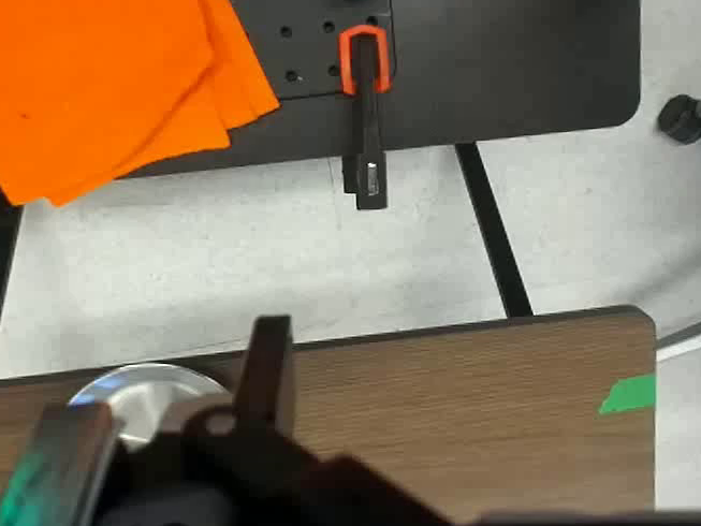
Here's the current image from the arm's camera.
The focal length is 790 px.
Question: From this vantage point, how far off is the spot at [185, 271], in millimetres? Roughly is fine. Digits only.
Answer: 1212

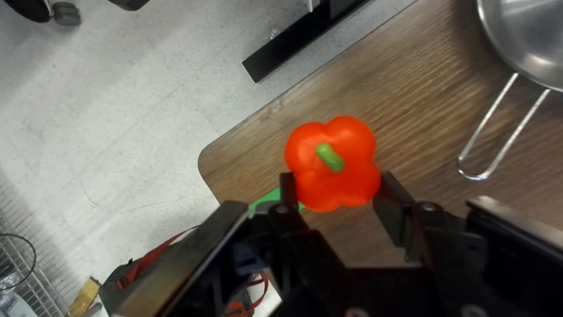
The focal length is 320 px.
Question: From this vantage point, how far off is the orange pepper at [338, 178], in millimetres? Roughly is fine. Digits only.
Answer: 150

